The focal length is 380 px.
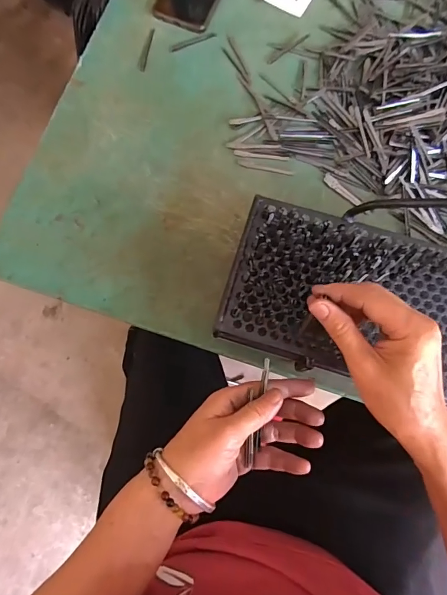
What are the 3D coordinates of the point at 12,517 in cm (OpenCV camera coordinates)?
(-52.5, 54.7, 94.4)

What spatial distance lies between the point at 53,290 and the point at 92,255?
57 mm

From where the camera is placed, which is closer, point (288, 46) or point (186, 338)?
point (186, 338)

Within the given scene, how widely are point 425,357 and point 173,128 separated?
1.263 feet

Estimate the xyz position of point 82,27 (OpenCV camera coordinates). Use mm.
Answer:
(-190, -365, 513)

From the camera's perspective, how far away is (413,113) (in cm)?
46.5

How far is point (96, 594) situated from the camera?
0.264 metres

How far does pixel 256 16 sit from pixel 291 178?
250 mm

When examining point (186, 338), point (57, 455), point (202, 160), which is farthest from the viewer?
point (57, 455)

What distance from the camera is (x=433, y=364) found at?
0.253m

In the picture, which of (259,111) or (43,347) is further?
(43,347)

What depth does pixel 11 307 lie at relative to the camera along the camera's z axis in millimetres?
1055

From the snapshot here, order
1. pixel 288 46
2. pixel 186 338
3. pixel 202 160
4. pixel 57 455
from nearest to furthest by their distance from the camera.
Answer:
pixel 186 338, pixel 202 160, pixel 288 46, pixel 57 455

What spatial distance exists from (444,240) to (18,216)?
49.5 centimetres

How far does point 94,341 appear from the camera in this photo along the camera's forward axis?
0.990m

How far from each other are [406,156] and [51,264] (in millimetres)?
430

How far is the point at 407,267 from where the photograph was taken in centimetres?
36.0

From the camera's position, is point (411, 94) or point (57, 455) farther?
point (57, 455)

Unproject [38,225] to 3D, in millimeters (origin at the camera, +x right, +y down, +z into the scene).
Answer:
(-215, -83, 443)

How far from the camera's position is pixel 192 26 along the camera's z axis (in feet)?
1.664

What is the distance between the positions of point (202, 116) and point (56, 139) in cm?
18.1

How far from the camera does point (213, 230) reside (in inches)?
17.39

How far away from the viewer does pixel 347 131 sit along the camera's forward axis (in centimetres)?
46.5
